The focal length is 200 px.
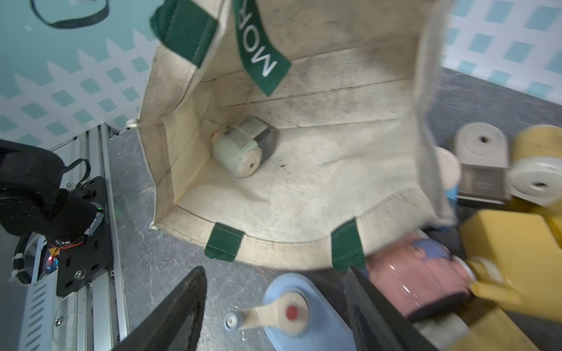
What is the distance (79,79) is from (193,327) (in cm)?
61.9

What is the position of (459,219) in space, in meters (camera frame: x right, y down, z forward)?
(0.238, 0.058, 0.255)

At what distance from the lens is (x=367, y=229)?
0.574 ft

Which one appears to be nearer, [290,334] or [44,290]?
[290,334]

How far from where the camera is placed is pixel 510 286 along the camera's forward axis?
171 mm

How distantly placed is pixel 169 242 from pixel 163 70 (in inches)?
9.32

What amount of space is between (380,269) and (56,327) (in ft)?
1.317

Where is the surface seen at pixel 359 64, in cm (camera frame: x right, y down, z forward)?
(9.2, -11.2, 22.0)

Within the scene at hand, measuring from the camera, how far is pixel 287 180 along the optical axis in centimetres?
27.4

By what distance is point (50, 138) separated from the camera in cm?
48.1

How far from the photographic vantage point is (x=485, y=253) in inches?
7.93

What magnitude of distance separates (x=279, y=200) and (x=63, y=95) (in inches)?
22.39

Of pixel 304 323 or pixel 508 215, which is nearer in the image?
pixel 304 323

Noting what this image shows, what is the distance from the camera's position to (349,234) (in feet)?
0.612

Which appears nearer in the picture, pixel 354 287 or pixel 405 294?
pixel 354 287

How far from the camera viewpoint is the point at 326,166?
26.0 cm

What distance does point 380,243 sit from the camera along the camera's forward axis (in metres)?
0.164
